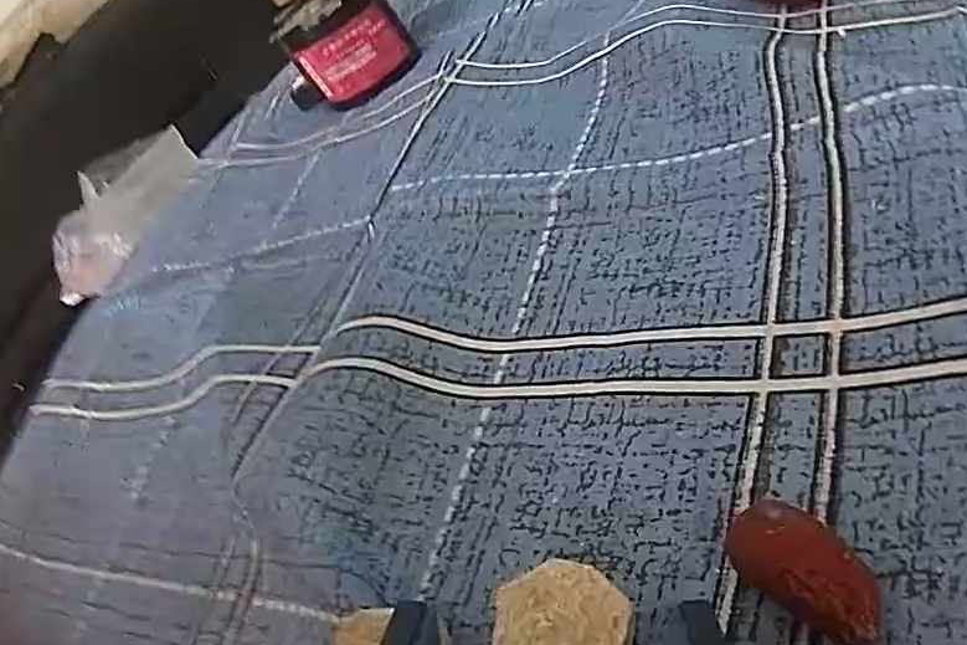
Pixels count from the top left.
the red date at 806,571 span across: 16 millimetres
